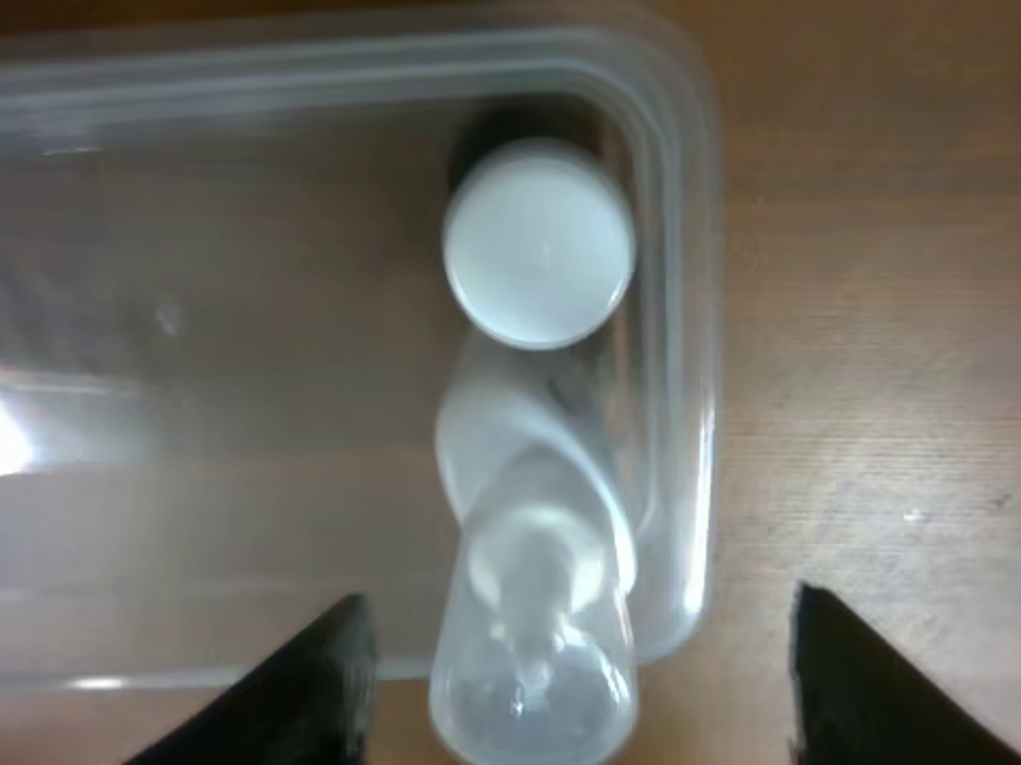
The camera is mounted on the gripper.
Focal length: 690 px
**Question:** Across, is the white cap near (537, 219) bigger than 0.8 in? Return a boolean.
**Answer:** True

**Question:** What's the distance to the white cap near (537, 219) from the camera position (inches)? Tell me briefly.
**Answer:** The z-distance from the camera to the white cap near (537, 219) is 4.1 in.

